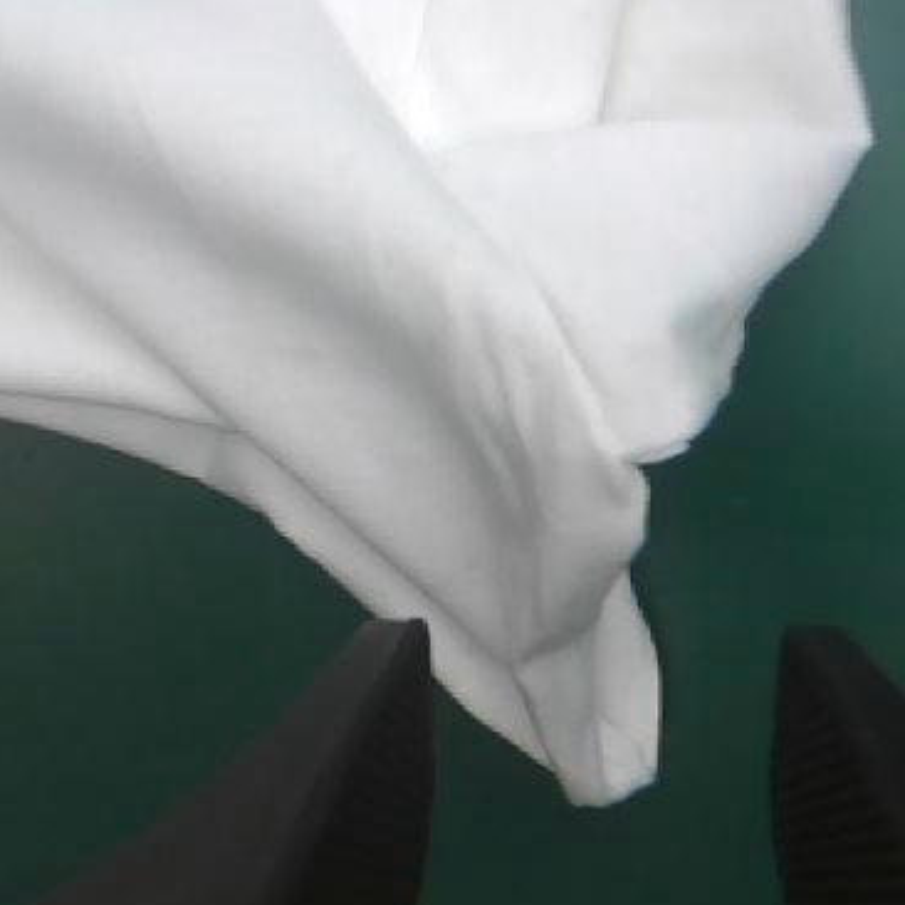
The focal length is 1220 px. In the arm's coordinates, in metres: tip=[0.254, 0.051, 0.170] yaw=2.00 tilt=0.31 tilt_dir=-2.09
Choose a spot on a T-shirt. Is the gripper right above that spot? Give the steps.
T-shirt: at (297, 226)
Going straight down, the gripper lands at: (687, 520)
Error right in the image ≈ -0.050 m
Error up in the image ≈ 0.048 m
Image right, in the arm's axes = (cos(yaw), sin(yaw)) = (cos(2.00), sin(2.00)) = (-0.416, 0.909)
Image up, in the arm's axes = (-sin(yaw), cos(yaw)) = (-0.909, -0.416)
Move = error right × image right + error up × image up = -0.050 × (-0.416, 0.909) + 0.048 × (-0.909, -0.416) = (-0.023, -0.065) m
Goal = tip + move = (0.254, 0.051) + (-0.023, -0.065) = (0.231, -0.014) m
Distance to move = √((-0.023)² + (-0.065)²) = 0.069 m
Lined up (within 0.02 m)? 0.069 ≥ 0.02, so no
